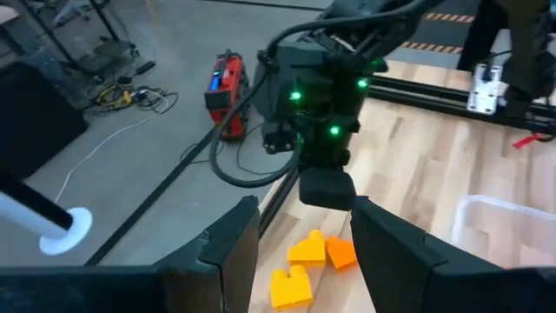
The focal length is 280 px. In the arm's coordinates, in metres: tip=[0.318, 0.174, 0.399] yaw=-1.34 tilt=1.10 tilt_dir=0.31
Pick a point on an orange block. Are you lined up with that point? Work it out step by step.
Orange block: at (340, 249)
Where the gripper would land if it went straight down: below the image
Error right in the image ≈ 0.032 m
Error up in the image ≈ 0.152 m
Image right, in the arm's axes = (cos(yaw), sin(yaw)) = (cos(-1.34), sin(-1.34)) = (0.229, -0.973)
Image up, in the arm's axes = (-sin(yaw), cos(yaw)) = (0.973, 0.229)
Move = error right × image right + error up × image up = 0.032 × (0.229, -0.973) + 0.152 × (0.973, 0.229) = (0.155, 0.004) m
Goal = tip + move = (0.318, 0.174) + (0.155, 0.004) = (0.473, 0.178) m
Distance to move = √(0.155² + 0.004²) = 0.155 m
Lined up (within 0.02 m)? 0.155 ≥ 0.02, so no
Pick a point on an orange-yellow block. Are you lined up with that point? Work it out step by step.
Orange-yellow block: at (290, 288)
Where the gripper would land if it went straight down: below the image
Error right in the image ≈ -0.056 m
Error up in the image ≈ 0.093 m
Image right, in the arm's axes = (cos(yaw), sin(yaw)) = (cos(-1.34), sin(-1.34)) = (0.229, -0.973)
Image up, in the arm's axes = (-sin(yaw), cos(yaw)) = (0.973, 0.229)
Move = error right × image right + error up × image up = -0.056 × (0.229, -0.973) + 0.093 × (0.973, 0.229) = (0.078, 0.076) m
Goal = tip + move = (0.318, 0.174) + (0.078, 0.076) = (0.396, 0.250) m
Distance to move = √(0.078² + 0.076²) = 0.109 m
Lined up (within 0.02 m)? 0.109 ≥ 0.02, so no
